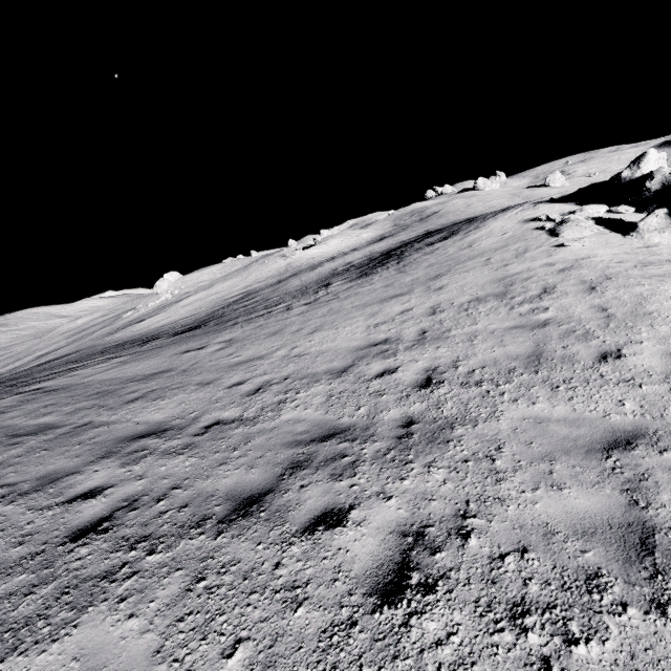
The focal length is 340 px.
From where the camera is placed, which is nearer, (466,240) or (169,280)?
(466,240)

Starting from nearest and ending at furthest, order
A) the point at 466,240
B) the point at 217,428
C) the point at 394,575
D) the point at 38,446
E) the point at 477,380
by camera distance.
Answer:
1. the point at 394,575
2. the point at 477,380
3. the point at 217,428
4. the point at 38,446
5. the point at 466,240

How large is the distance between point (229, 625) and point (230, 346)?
1106cm

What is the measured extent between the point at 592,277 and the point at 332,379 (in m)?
8.08

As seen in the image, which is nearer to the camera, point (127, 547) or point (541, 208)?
point (127, 547)

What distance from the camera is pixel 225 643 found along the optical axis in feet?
9.25

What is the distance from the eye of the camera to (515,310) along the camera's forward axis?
9.01 m

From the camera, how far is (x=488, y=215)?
23688 mm

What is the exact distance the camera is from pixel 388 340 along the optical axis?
9.48 m

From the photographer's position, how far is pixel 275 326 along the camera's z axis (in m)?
14.3

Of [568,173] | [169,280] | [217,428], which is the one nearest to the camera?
[217,428]

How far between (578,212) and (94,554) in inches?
810

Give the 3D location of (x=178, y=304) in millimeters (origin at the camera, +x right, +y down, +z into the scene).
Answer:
(-20512, -4048, 43906)

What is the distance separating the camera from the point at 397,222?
56531 millimetres

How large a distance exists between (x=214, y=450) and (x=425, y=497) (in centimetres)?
383

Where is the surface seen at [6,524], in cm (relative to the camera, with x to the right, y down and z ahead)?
(-481, 277, 491)

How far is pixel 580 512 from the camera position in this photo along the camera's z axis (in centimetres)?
348

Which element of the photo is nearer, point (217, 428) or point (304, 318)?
point (217, 428)

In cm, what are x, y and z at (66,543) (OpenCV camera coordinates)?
(-347, 268, 432)

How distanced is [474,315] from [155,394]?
941cm

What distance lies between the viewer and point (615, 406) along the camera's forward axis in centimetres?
502

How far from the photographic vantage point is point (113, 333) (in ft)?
132

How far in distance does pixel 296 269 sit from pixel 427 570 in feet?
128
